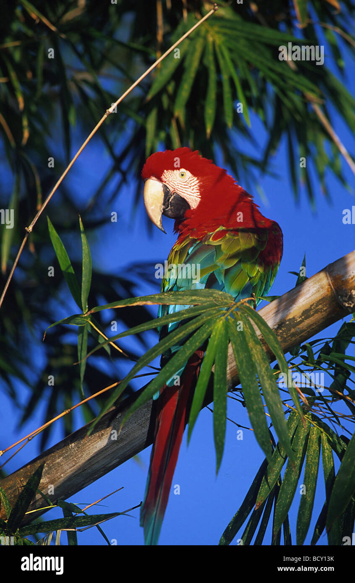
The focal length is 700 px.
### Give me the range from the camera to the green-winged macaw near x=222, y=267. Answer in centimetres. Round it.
137 cm.

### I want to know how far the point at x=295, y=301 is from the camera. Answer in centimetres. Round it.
117 cm.

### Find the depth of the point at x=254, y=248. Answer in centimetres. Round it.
143 cm.

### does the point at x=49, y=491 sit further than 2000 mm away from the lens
No.

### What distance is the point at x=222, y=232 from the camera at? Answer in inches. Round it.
57 in.

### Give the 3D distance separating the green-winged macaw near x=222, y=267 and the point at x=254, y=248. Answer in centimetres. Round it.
10 cm.

